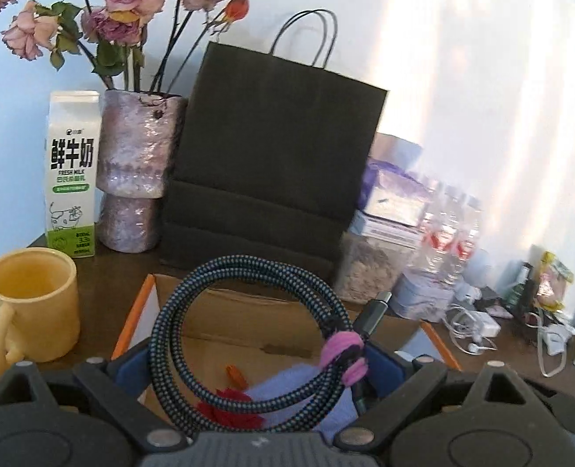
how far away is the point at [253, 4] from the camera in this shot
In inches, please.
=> 17.4 in
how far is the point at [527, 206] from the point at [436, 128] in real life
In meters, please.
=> 0.337 m
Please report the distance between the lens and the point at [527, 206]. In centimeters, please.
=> 63.9 cm
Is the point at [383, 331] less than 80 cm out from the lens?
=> yes
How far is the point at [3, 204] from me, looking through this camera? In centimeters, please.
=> 50.5 cm
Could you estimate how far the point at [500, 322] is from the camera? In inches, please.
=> 24.7 in
